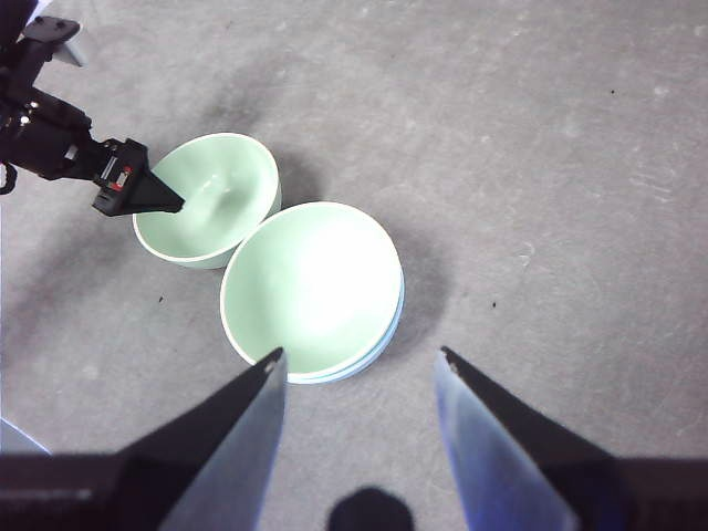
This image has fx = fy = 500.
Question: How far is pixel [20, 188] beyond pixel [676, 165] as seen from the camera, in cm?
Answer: 15.9

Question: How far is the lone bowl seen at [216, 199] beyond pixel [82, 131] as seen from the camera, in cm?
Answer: 13.9

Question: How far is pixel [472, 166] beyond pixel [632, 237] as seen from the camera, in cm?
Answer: 6.4

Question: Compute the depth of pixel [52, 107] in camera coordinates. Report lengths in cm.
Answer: 34.3

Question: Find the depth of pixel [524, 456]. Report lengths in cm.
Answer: 8.0

